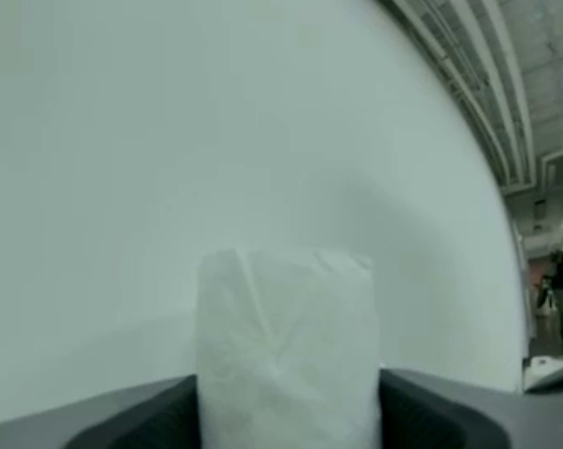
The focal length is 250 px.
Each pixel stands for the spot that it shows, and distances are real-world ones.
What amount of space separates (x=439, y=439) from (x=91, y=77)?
0.843 ft

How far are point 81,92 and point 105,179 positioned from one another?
0.216 feet

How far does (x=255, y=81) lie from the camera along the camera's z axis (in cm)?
21.6

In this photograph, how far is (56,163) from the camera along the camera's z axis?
4.27 inches

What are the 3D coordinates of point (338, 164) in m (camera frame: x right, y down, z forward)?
(0.061, -0.065, 0.263)

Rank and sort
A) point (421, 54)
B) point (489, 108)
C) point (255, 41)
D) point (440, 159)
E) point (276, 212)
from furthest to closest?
point (489, 108), point (421, 54), point (440, 159), point (255, 41), point (276, 212)

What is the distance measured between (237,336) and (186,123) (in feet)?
0.483

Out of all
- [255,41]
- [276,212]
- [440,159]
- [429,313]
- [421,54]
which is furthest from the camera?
[421,54]

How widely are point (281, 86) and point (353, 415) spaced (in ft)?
0.887

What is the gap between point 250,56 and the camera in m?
0.223

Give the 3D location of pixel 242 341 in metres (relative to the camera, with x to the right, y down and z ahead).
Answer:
(-0.014, 0.041, 0.079)

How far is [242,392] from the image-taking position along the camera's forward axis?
7.5 cm

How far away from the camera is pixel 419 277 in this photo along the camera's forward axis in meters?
0.331

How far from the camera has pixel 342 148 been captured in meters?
0.276

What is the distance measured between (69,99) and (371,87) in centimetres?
43.6

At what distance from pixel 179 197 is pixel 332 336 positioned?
0.119 metres

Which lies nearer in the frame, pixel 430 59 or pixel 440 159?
pixel 440 159

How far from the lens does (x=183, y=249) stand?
5.49 inches

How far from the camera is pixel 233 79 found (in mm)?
201

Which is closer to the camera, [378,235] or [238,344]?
[238,344]

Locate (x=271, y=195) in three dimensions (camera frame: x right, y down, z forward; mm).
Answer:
(-8, -22, 192)

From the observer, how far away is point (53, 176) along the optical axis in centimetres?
10.6
